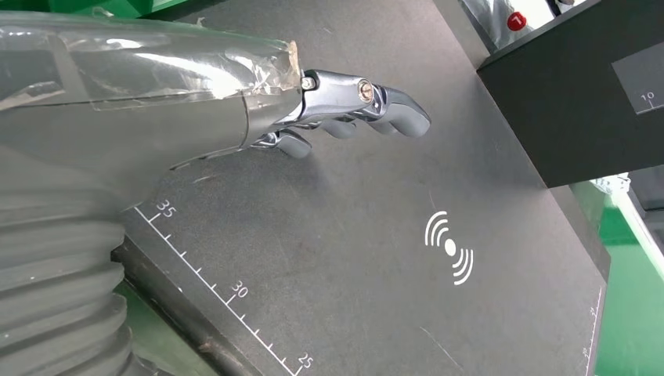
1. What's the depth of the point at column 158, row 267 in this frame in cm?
13 centimeters
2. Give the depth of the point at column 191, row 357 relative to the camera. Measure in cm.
13 centimeters
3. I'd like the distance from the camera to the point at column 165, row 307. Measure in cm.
13 centimeters
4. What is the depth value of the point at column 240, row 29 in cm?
17 centimeters
